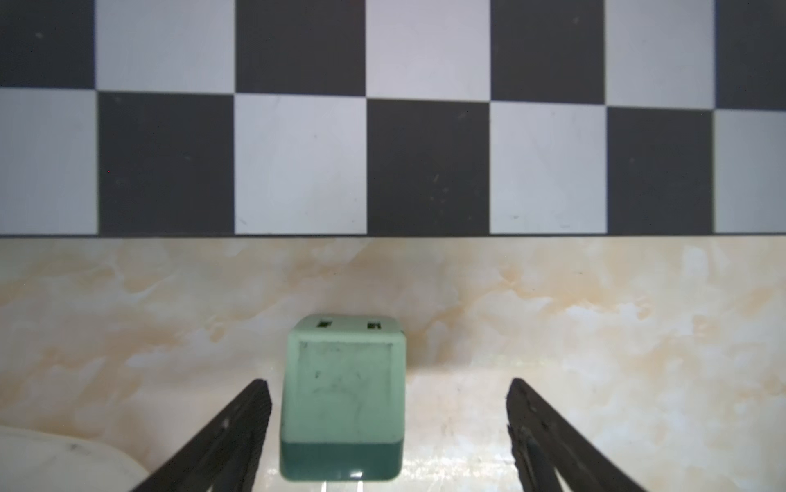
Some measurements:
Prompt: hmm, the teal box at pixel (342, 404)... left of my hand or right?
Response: Left.

